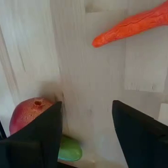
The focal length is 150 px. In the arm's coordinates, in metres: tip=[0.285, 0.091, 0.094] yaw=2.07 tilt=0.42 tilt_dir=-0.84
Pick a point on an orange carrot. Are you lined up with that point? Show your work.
Orange carrot: at (156, 21)
Spot straight below the gripper: (112, 68)
Gap right in the image ≈ 0.036 m
Gap up in the image ≈ 0.056 m
Image right, in the arm's axes = (cos(yaw), sin(yaw)) = (cos(2.07), sin(2.07)) = (-0.479, 0.878)
Image up, in the arm's axes = (-sin(yaw), cos(yaw)) = (-0.878, -0.479)
Move = gap right * image right + gap up * image up = 0.036 * (-0.479, 0.878) + 0.056 * (-0.878, -0.479) = (-0.066, 0.005) m
Target = tip + move = (0.285, 0.091) + (-0.066, 0.005) = (0.219, 0.096) m
Distance to move = sqrt((-0.066)^2 + 0.005^2) = 0.066 m
Lined up (within 0.02 m)? 0.066 >= 0.02, so no
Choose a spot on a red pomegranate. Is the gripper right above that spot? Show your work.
Red pomegranate: at (29, 115)
Spot straight below the gripper: (112, 68)
Gap right in the image ≈ -0.100 m
Gap up in the image ≈ -0.070 m
Image right, in the arm's axes = (cos(yaw), sin(yaw)) = (cos(2.07), sin(2.07)) = (-0.479, 0.878)
Image up, in the arm's axes = (-sin(yaw), cos(yaw)) = (-0.878, -0.479)
Move = gap right * image right + gap up * image up = -0.100 * (-0.479, 0.878) + (-0.070) * (-0.878, -0.479) = (0.109, -0.054) m
Target = tip + move = (0.285, 0.091) + (0.109, -0.054) = (0.394, 0.037) m
Distance to move = sqrt(0.109^2 + (-0.054)^2) = 0.122 m
Lined up (within 0.02 m)? 0.122 >= 0.02, so no
